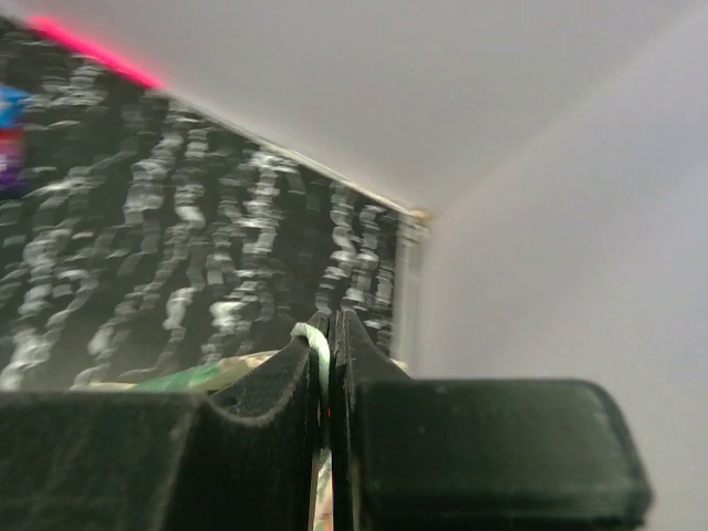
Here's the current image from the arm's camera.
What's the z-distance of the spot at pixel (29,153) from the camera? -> 47.9 centimetres
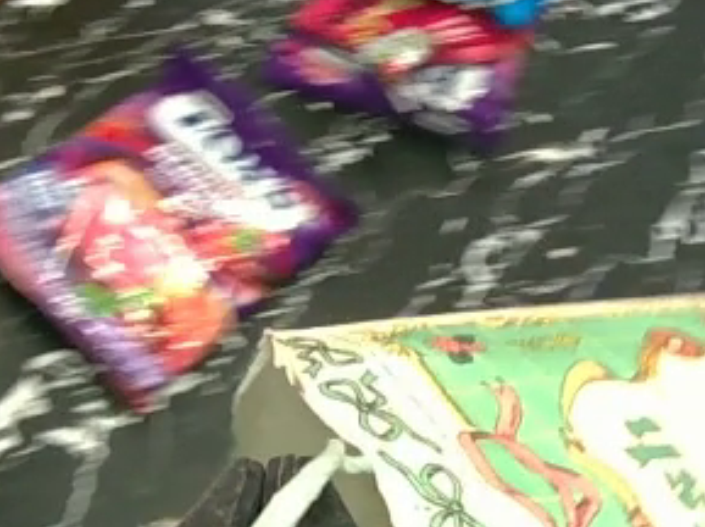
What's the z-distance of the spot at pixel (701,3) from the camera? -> 63.4 centimetres
